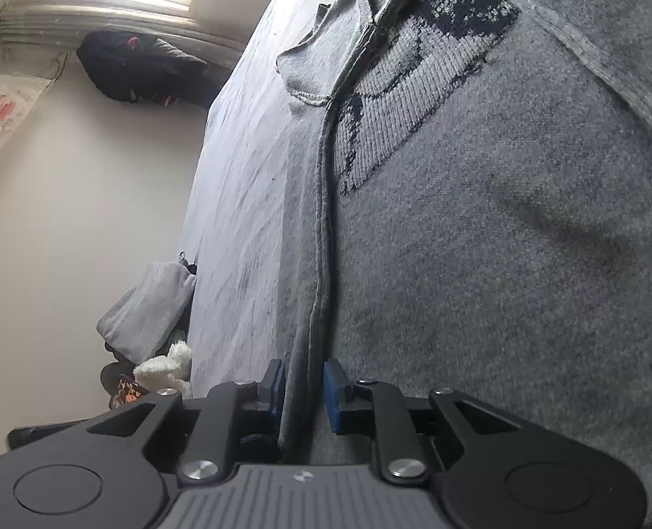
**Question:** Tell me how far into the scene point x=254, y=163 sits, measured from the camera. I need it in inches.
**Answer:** 18.1 in

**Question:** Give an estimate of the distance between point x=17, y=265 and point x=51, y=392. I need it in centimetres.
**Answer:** 70.7 cm

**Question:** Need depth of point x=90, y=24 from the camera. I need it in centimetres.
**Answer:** 167.1 cm

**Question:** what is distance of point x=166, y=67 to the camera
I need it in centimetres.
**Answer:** 191.6 cm

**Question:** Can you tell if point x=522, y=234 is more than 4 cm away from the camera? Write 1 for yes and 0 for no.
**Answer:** 1

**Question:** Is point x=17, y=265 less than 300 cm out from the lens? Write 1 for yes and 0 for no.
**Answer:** 1

